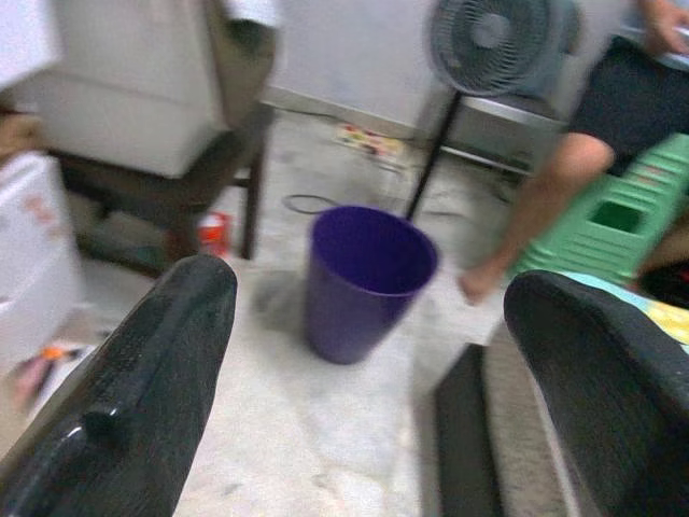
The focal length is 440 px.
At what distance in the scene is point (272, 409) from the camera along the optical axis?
3.051 ft

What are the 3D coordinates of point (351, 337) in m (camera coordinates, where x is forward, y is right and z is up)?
(0.942, 0.010, -0.171)

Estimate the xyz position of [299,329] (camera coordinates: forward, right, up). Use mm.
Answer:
(1101, -118, -178)

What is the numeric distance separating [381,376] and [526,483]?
1.527ft

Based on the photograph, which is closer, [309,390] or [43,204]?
[43,204]

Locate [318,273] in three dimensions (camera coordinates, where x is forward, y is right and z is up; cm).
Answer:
(86.6, -5.6, -3.0)

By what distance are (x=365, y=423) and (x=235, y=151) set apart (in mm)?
629

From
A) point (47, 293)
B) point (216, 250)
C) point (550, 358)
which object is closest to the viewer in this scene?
point (550, 358)

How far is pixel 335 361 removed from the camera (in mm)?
1035

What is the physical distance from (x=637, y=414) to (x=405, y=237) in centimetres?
95.2

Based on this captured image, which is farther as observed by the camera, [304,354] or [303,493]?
[304,354]

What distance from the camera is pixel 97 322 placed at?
921mm

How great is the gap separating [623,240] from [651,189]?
0.168 meters

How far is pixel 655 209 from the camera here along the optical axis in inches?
48.71

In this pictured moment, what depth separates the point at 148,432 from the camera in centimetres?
6.0

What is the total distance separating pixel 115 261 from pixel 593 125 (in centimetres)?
108.4

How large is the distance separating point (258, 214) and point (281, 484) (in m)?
0.635

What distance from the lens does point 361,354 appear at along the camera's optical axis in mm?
1017

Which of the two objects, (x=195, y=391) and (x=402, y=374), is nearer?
(x=195, y=391)

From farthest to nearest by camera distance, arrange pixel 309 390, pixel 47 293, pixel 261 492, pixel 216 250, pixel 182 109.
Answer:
1. pixel 216 250
2. pixel 309 390
3. pixel 261 492
4. pixel 47 293
5. pixel 182 109

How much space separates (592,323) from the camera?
0.244 ft

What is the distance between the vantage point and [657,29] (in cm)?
101.9

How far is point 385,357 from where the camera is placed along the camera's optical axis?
3.613 ft
